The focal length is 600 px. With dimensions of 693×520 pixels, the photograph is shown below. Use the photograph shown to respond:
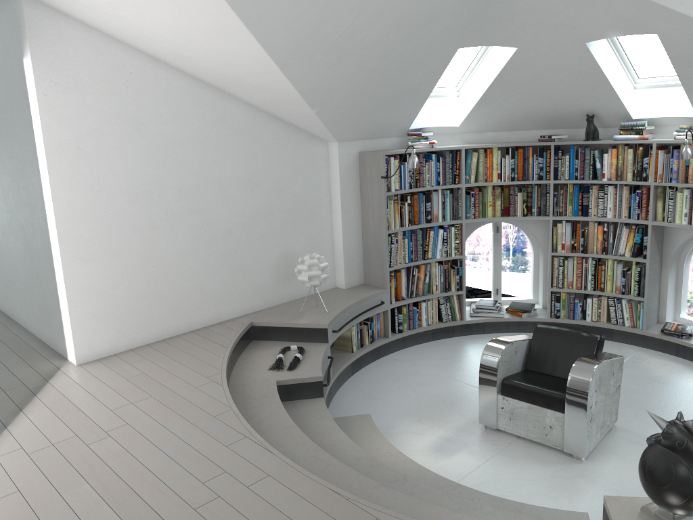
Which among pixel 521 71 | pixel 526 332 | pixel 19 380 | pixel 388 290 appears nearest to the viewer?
pixel 19 380

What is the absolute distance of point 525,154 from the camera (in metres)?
6.21

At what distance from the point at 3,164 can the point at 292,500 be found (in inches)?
152

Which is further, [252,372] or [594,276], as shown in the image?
[594,276]

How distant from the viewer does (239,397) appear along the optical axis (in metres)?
4.20

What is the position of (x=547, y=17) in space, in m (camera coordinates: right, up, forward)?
(1.62, 1.81, 4.85)

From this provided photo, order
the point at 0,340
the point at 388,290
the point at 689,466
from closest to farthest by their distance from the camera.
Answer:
the point at 689,466 → the point at 0,340 → the point at 388,290

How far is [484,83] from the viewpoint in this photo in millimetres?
5763

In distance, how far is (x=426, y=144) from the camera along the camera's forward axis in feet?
19.9

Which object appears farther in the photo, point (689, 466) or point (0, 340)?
point (0, 340)

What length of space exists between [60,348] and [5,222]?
4.45ft

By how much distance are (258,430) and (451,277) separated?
330 cm

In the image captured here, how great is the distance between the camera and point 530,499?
3.77m

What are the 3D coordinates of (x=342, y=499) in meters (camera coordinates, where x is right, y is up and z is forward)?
(-0.02, -1.18, 2.75)

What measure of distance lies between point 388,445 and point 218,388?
1229 millimetres

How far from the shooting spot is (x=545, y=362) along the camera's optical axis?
4665mm

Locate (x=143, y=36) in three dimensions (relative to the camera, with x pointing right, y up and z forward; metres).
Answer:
(-1.42, 1.43, 4.18)

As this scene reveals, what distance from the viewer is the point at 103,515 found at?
271cm

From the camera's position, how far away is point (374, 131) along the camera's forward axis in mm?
5916

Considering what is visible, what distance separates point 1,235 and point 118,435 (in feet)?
9.68

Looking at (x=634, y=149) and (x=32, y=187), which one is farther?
(x=634, y=149)

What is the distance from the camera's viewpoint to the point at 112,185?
4481mm

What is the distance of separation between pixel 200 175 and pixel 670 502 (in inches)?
154
